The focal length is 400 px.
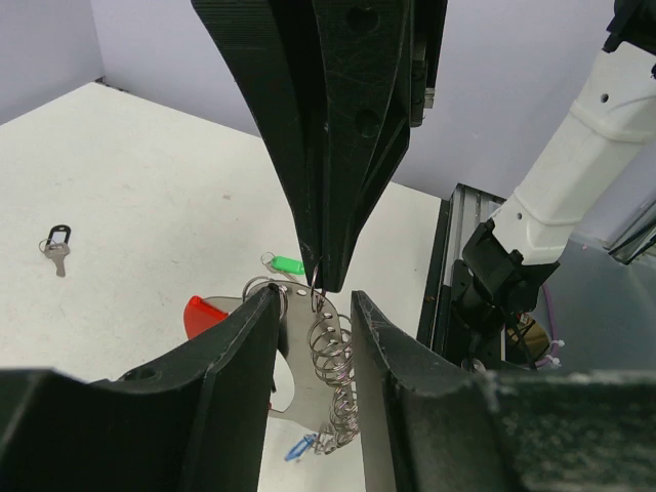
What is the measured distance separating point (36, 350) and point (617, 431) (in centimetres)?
48.6

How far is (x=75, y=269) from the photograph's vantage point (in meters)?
0.470

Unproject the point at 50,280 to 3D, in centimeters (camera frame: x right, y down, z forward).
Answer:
(-31.2, 3.4, 45.3)

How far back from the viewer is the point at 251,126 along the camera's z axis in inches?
31.02

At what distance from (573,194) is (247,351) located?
35.0 centimetres

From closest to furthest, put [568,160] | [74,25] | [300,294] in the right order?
1. [300,294]
2. [568,160]
3. [74,25]

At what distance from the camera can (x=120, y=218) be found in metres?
0.538

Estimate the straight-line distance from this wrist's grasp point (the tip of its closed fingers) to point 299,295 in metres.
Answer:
0.026

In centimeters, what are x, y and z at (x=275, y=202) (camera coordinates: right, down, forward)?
(-7.8, -7.4, 62.0)

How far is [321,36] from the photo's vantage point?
0.340ft

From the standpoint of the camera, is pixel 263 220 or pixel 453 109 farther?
pixel 453 109

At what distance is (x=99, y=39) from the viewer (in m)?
0.765

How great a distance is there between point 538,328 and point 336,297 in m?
0.276

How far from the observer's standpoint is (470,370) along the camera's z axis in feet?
1.523

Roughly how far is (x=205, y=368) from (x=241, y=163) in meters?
0.632

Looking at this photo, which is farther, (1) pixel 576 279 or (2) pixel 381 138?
(1) pixel 576 279

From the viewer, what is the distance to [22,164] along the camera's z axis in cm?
57.6

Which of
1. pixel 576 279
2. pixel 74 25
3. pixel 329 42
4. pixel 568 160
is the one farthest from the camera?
pixel 74 25

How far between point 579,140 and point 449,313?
0.863 ft

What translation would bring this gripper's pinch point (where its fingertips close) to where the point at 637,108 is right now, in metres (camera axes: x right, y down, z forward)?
(0.233, -0.122, 0.143)

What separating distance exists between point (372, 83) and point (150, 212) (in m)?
0.512

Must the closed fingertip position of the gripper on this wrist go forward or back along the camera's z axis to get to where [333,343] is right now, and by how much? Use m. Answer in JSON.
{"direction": "forward", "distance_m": 0.039}

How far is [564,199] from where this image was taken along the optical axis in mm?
351

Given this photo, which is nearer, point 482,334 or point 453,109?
point 482,334

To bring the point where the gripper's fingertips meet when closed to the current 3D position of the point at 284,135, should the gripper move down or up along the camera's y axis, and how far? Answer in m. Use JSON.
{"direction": "up", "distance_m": 0.055}

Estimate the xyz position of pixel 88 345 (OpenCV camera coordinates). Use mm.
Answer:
(-243, 98, 409)

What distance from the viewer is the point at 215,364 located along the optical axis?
0.264 ft
